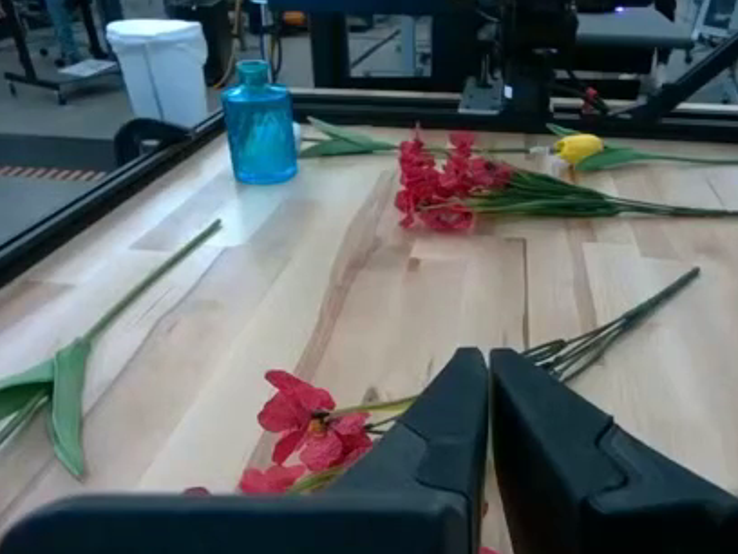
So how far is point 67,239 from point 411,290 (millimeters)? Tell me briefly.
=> Just about 282 mm.
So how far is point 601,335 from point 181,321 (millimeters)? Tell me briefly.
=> Just about 261 mm.
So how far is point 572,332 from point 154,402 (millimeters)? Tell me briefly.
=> Just about 240 mm.
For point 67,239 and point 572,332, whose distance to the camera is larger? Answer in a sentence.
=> Point 67,239 is more distant.
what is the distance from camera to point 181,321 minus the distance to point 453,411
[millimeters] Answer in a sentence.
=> I'd say 307 mm.
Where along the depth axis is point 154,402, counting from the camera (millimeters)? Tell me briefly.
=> Somewhere near 320 mm.
